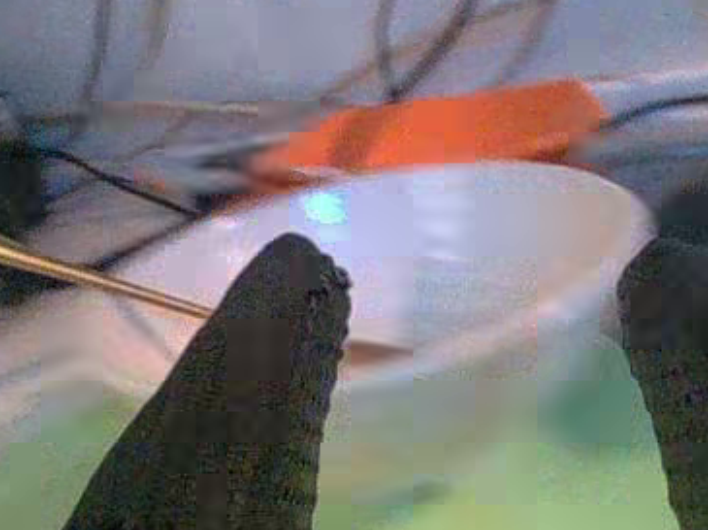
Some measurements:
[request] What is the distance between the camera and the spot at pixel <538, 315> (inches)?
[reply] 7.0 inches
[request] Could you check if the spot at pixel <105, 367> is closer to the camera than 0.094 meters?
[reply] no
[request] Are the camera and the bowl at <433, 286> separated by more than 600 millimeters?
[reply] no
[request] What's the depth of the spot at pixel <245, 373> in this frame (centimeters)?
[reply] 7.5 centimeters
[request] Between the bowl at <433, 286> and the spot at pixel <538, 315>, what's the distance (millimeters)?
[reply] 94 millimeters
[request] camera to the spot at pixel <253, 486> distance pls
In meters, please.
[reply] 0.067 meters
